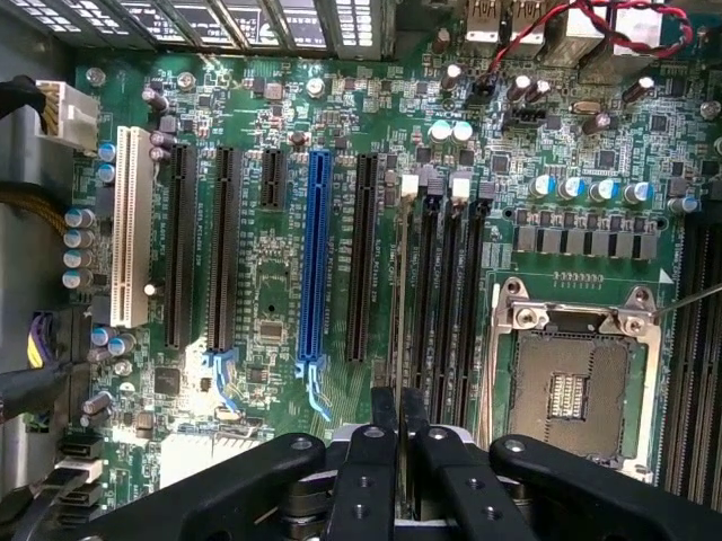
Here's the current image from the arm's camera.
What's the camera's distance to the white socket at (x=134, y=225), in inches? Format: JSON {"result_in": 7.3}
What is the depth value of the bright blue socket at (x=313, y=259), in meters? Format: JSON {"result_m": 0.189}
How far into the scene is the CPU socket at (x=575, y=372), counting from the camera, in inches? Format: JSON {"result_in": 7.7}
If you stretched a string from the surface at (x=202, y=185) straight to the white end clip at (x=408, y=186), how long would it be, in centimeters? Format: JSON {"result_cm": 9.2}
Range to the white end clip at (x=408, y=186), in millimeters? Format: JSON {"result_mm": 179}
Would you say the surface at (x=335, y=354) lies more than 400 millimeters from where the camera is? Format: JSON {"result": false}
